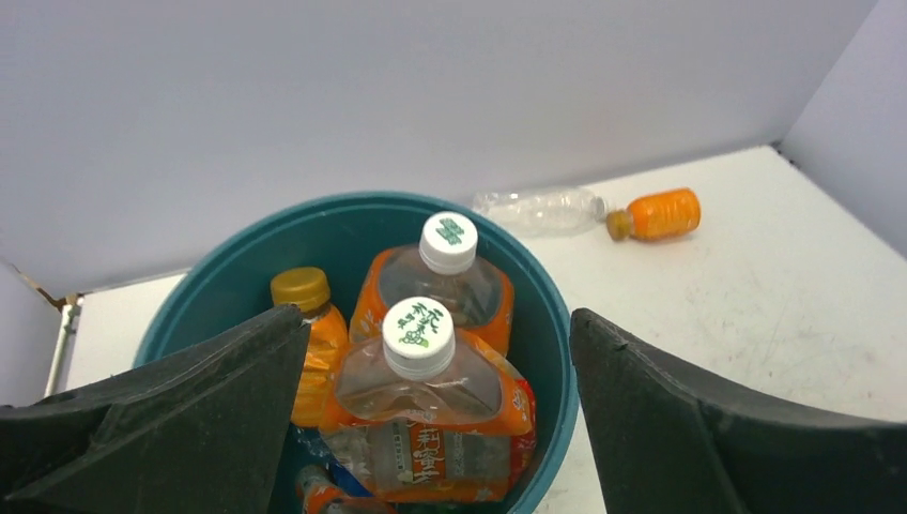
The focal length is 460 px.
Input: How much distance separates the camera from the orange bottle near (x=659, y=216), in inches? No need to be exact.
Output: 25 inches.
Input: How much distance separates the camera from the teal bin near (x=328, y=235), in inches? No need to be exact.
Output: 13 inches.
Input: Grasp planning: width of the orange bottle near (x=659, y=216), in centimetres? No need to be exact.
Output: 6 centimetres.
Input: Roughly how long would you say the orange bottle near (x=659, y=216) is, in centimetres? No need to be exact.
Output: 13 centimetres.
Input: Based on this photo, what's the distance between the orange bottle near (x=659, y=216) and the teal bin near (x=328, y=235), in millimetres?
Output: 479 millimetres.
